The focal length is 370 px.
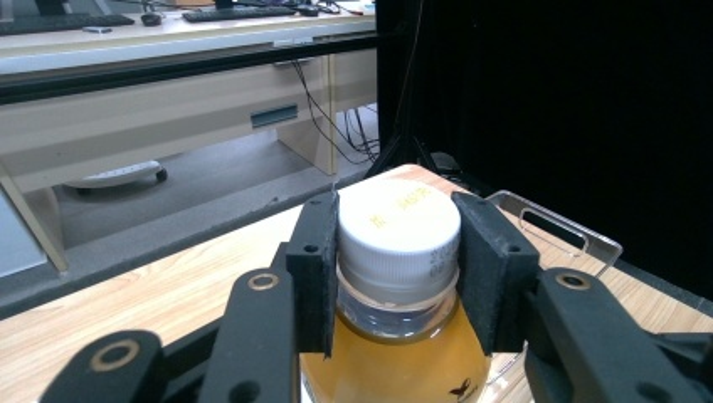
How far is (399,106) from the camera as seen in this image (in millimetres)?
1513

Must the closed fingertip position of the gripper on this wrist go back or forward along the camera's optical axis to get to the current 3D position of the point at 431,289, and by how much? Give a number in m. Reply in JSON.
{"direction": "back", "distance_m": 0.030}

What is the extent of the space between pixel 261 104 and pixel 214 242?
3.606 feet

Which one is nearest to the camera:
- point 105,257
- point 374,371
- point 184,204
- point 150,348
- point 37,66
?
point 150,348

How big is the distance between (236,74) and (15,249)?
3.053 feet

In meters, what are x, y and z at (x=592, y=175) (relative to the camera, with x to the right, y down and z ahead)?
(0.810, -0.091, 1.248)

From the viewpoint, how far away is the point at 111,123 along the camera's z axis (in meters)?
1.22

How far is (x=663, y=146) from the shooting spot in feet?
3.51

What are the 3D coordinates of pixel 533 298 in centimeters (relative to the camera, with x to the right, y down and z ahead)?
(3.5, 1.9, 7.1)

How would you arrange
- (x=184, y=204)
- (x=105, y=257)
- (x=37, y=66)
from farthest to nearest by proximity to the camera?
(x=184, y=204) > (x=105, y=257) > (x=37, y=66)

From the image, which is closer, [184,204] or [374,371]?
[374,371]

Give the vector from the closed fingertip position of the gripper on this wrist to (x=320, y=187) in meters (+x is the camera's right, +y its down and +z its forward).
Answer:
(-0.191, -0.078, 1.671)

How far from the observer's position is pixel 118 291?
1.453 feet

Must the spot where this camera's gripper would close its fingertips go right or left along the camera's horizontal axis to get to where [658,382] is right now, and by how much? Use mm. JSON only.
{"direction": "right", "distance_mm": 29}

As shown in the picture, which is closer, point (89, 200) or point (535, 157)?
point (535, 157)

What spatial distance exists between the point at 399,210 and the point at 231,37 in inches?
54.82

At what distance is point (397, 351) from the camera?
0.279 feet

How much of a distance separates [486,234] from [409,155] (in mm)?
1573

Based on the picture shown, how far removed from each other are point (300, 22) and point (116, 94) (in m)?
0.71

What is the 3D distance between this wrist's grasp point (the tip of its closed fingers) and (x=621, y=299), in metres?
0.46

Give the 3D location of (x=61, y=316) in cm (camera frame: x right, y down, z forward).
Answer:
(-33.6, 13.1, 41.1)

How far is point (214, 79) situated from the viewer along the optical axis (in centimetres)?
134.4

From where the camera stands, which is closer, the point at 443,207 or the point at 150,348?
the point at 150,348

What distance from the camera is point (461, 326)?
0.293 ft

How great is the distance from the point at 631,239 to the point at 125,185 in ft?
7.07

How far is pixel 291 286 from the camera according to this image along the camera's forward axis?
2.62 inches

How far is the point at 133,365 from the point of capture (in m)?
0.05
